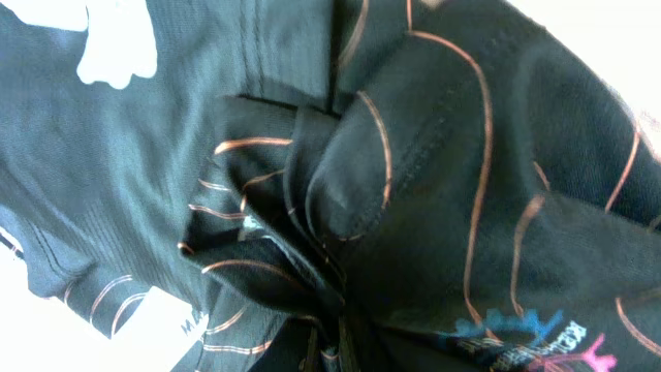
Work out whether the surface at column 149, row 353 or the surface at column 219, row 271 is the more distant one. The surface at column 149, row 353
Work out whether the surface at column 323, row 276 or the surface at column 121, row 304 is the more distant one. The surface at column 121, row 304
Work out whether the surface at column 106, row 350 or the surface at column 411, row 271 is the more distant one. The surface at column 106, row 350
